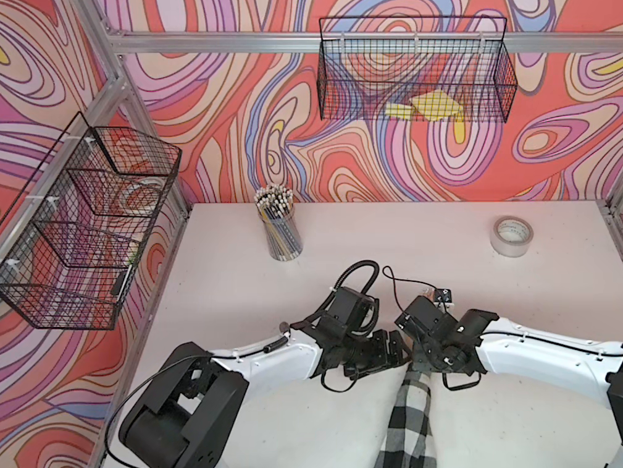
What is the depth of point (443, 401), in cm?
88.7
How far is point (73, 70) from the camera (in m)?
0.833
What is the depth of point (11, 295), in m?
0.630
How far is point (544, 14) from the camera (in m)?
0.901
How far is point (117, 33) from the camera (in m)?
0.887
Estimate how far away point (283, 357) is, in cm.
57.8
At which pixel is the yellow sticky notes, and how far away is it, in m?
(435, 104), 0.926 m
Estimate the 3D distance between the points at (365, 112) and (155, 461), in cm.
83.6
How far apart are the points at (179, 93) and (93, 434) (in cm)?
72.8
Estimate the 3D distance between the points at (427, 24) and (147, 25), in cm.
55.8
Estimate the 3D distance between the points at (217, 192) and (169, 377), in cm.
84.0
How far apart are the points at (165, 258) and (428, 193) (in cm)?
71.5
